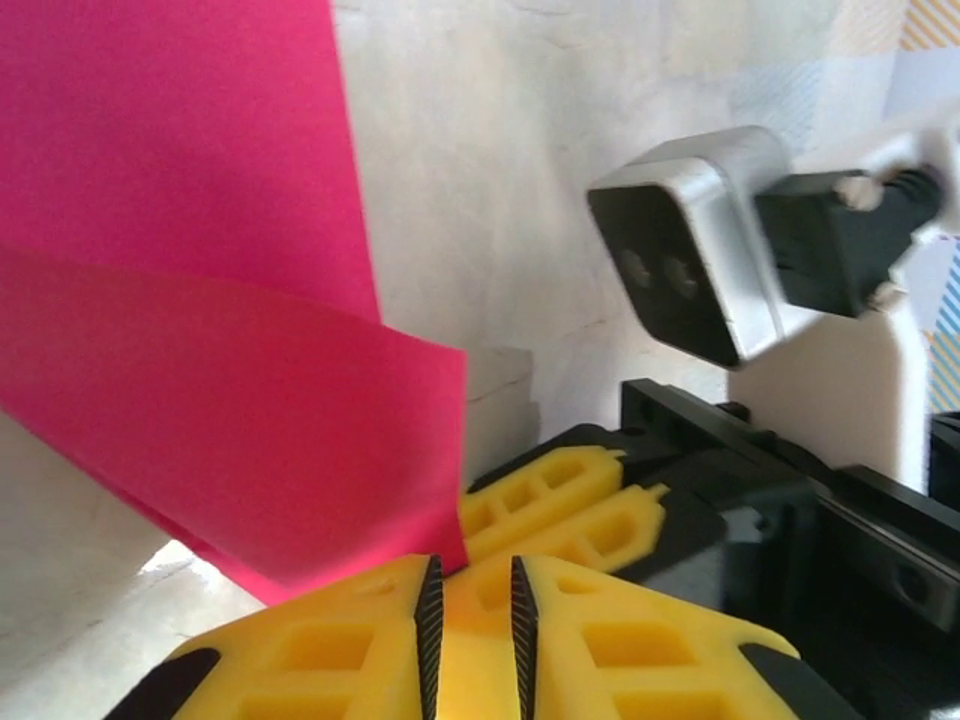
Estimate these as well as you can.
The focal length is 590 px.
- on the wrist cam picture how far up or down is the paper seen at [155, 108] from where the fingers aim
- Up by 69 mm
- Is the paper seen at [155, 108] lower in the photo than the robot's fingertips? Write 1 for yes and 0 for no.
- 0
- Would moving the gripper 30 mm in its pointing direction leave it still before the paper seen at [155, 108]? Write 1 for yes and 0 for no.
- 0
